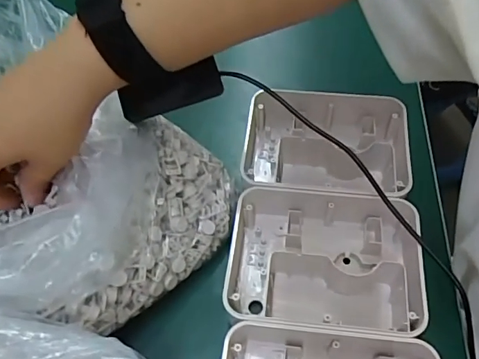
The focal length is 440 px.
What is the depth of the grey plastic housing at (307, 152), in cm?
35.7
